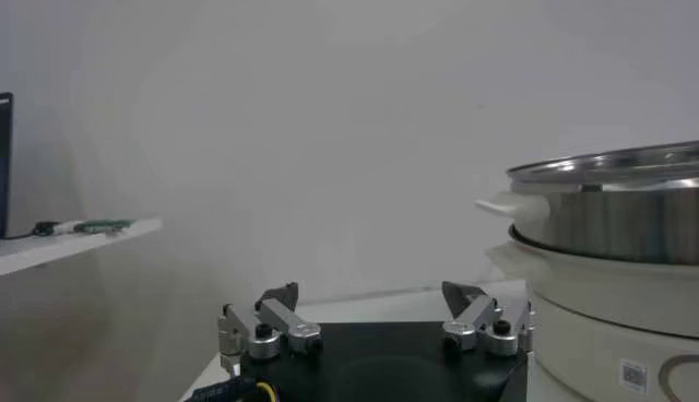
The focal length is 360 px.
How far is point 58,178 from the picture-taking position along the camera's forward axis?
0.740 metres

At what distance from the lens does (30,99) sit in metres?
0.726

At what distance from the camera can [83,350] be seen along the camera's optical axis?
30.62 inches

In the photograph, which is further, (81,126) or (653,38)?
(81,126)

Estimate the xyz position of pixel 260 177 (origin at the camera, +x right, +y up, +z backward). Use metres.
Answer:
(-0.179, 0.052, -0.696)

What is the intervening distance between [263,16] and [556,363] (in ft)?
2.295

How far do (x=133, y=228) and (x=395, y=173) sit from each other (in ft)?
1.454

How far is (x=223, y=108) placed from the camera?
2.260ft

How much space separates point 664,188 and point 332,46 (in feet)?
1.821

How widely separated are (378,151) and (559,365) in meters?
0.437

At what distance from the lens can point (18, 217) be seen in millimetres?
759

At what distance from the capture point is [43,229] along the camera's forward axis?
0.576 m

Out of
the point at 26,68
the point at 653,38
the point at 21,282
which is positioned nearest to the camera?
the point at 653,38

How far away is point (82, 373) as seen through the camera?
0.783 m

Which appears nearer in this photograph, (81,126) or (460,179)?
(460,179)

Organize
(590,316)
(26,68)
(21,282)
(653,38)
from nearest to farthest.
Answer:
(590,316) < (653,38) < (26,68) < (21,282)

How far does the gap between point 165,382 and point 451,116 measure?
806mm

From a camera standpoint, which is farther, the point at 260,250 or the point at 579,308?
the point at 260,250

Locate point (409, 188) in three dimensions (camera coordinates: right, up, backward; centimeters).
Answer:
(10.5, 3.0, -67.1)

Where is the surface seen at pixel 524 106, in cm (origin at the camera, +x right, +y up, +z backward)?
(30.7, 17.4, -63.7)

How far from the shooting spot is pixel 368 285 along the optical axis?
69.7 cm

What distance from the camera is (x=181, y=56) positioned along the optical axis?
26.99 inches

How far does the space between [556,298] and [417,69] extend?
458mm
